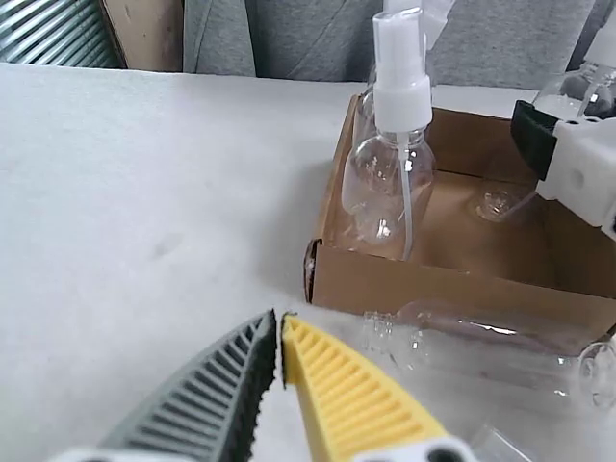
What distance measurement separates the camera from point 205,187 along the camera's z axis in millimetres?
366

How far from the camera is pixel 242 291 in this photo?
29.1cm

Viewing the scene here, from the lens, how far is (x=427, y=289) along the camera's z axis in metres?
0.252

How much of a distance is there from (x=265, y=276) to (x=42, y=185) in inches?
8.58

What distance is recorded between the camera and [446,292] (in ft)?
0.826

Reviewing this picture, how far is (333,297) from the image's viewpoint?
0.278m

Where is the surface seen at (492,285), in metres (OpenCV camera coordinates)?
(0.100, 0.029, 0.240)

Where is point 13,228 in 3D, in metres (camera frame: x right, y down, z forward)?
(-0.224, -0.004, 0.331)

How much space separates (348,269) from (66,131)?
0.334 metres

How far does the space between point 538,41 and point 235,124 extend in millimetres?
362

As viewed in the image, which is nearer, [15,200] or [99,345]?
[99,345]

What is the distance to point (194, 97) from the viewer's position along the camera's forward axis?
472 mm

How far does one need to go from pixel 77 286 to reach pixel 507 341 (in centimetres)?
27.8

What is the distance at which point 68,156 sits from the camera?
397 millimetres

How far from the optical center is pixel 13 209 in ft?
1.133

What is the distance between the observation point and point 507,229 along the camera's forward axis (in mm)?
356

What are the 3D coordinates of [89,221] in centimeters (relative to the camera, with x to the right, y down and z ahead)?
(-17.1, -0.9, 33.8)

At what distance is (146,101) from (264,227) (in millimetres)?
235

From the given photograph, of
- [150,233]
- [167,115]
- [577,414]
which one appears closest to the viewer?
[577,414]

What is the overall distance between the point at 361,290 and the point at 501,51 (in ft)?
1.305

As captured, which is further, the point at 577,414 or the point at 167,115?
the point at 167,115

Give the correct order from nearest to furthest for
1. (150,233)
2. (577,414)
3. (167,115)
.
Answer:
(577,414), (150,233), (167,115)
